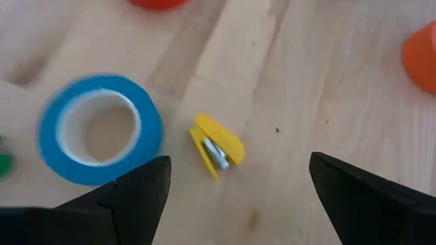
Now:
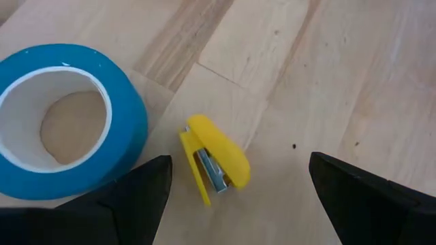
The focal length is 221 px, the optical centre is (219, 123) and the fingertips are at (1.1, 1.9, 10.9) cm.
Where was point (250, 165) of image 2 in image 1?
[244, 147]
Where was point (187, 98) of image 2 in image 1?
[191, 103]
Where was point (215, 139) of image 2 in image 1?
[216, 131]
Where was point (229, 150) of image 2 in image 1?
[228, 138]
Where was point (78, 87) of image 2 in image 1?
[111, 105]
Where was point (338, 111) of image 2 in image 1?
[309, 99]
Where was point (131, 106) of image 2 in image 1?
[153, 113]
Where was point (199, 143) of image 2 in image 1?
[205, 135]
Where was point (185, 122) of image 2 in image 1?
[192, 121]
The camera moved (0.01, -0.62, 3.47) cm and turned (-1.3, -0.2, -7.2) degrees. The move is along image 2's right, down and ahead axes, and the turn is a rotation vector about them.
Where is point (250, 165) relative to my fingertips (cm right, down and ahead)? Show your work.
Match in image 1: (244, 147)
Lens distortion: small
With the camera's turn undone = (244, 147) rotated by (1.3, 0.2, 7.2) degrees = (242, 145)
Shift in y = 145 - 165 = -20 px
Pixels from centre = 145 - 123 = 22 px
Depth = (focal length * move down - pixels from centre * move ahead) / shift = (221 * (-0.62) - 22 * 3.47) / (-20) = (-137.02 - 76.34) / (-20) = -213.36 / (-20) = 10.7 cm
Right of the camera = (x - centre x) * depth / focal length = (250 - 219) * 10.7 / 221 = 1.5 cm
Down from the camera = (y - centre y) * depth / focal length = (165 - 123) * 10.7 / 221 = 2.0 cm
From the fingertips = (right, down, depth) - fingertips = (1.5, 2.0, 10.7) - (1.1, 1.9, 10.9) = (0.4, 0.1, -0.2) cm
Between the fingers? yes
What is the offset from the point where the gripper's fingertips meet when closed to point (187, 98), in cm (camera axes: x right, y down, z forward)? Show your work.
Match in image 1: (191, 103)
Lens distortion: small
With the camera's turn undone = (191, 103) rotated by (1.3, 0.2, 7.2) degrees = (195, 95)
Shift in x = 195 - 187 = 8 px, too small to triangulate
Estimated depth ~ 11.6 cm
Right of the camera = (x - centre x) * depth / focal length = (187 - 219) * 11.6 / 221 = -1.7 cm
Down from the camera = (y - centre y) * depth / focal length = (98 - 123) * 11.6 / 221 = -1.3 cm
From the fingertips = (right, down, depth) - fingertips = (-1.7, -1.3, 11.6) - (1.1, 1.9, 10.9) = (-2.8, -3.2, 0.7) cm
Between the fingers? no
